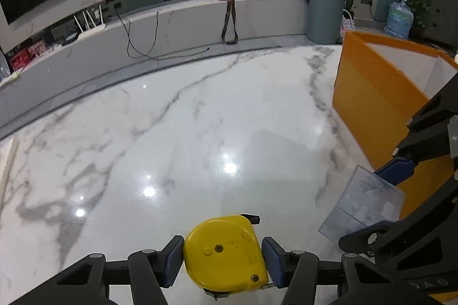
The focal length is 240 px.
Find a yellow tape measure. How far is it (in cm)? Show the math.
Pixel: (226, 253)
Endpoints: (215, 217), (231, 294)
Apparent size = sqrt((231 - 215)^2 + (294 - 217)^2) = 79 px
Real size ≈ 4.8 cm
Depth = focal length * real size / apparent size = 240 * 4.8 / 79 = 14.6 cm
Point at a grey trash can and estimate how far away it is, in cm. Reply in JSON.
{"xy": [324, 15], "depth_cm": 121.0}
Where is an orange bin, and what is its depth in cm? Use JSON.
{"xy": [378, 99], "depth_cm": 20.0}
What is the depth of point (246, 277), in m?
0.131
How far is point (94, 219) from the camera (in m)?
0.229
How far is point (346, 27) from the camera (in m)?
1.358
